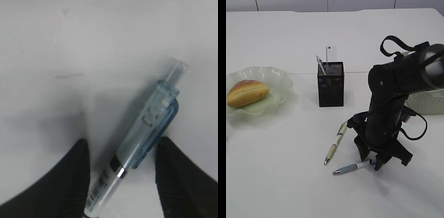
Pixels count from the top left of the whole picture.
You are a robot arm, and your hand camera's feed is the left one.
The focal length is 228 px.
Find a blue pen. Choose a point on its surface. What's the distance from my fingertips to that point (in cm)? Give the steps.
Where the fingertips would meet: pixel (121, 145), depth ≈ 12.1 cm
Blue pen: pixel (147, 129), depth ≈ 10.6 cm
Ahead = object depth - fingertip depth = 10.6 - 12.1 = -1.5 cm
Right of the fingertips ≈ 1.2 cm
Down from the fingertips ≈ -1.0 cm
Distance = √(ahead² + right² + down²) = √((-1.5)² + 1.2² + (-1.0)²) = 2.2 cm
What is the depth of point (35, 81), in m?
0.105
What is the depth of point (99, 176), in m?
0.126
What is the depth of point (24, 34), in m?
0.097
